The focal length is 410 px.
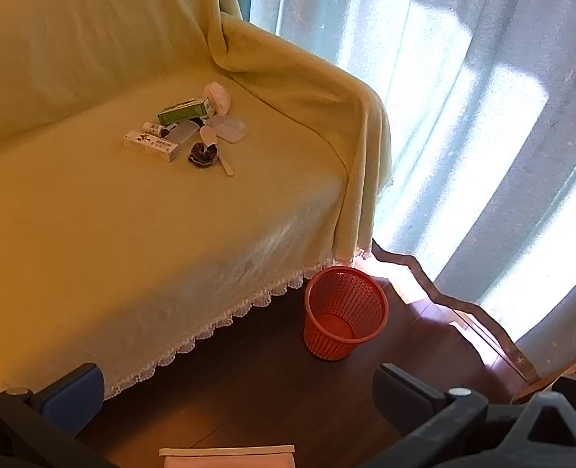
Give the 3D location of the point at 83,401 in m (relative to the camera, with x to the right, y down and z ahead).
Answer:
(-0.061, 0.050, 0.106)

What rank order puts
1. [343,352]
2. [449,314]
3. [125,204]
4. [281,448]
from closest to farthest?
[281,448], [125,204], [343,352], [449,314]

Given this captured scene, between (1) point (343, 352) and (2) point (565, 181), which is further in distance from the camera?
(1) point (343, 352)

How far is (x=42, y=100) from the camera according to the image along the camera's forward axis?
818mm

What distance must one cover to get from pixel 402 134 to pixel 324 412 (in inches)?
29.85

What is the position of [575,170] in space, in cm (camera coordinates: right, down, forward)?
(64.3, -15.6, 74.7)

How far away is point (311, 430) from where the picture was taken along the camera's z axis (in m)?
0.939

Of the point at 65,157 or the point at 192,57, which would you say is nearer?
the point at 65,157

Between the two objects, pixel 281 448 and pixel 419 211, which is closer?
pixel 281 448

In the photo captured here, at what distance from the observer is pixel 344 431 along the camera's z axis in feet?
3.117

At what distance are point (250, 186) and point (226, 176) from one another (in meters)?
0.056

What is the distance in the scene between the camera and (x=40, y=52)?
74.2cm

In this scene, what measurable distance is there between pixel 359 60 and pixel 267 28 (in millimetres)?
281

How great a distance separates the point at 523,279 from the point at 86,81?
1.249 m

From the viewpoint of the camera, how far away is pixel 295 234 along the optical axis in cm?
90.7

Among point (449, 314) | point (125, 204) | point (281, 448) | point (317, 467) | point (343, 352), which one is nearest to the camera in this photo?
point (281, 448)

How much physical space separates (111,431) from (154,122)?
2.473 ft

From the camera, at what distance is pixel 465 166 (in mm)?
938

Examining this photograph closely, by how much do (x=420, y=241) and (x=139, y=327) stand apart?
2.691 feet

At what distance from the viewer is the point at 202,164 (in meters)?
0.841

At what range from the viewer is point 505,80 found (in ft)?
2.481

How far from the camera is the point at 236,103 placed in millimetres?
1042

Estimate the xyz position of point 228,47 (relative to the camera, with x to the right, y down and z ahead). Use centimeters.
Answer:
(-15.6, -53.8, 109.1)
